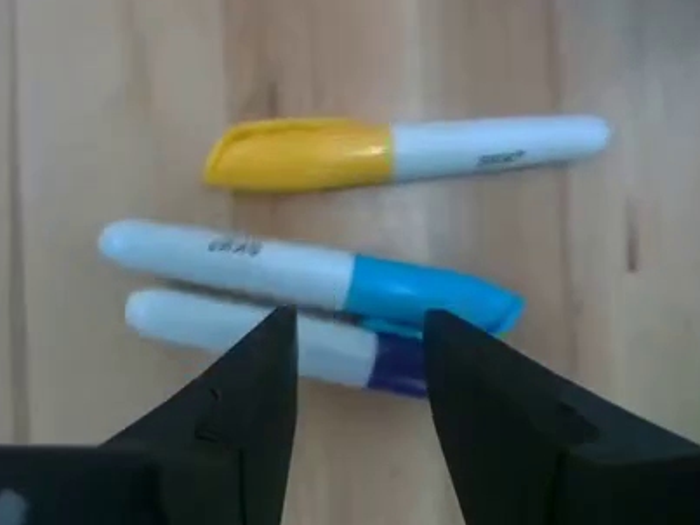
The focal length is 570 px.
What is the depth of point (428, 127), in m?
0.119
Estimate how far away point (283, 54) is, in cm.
12.5
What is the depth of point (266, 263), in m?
0.114
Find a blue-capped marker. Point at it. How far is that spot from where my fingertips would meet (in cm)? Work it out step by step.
Where the fingertips would meet: at (364, 328), depth ≈ 10.9 cm
Blue-capped marker: at (315, 277), depth ≈ 11.4 cm
Forward = object depth − fingertip depth = 11.4 − 10.9 = 0.5 cm
Right of the fingertips ≈ -0.9 cm
Down from the fingertips ≈ -0.9 cm
Total distance = √(forward² + right² + down²) = √(0.5² + (-0.9)² + (-0.9)²) = 1.4 cm
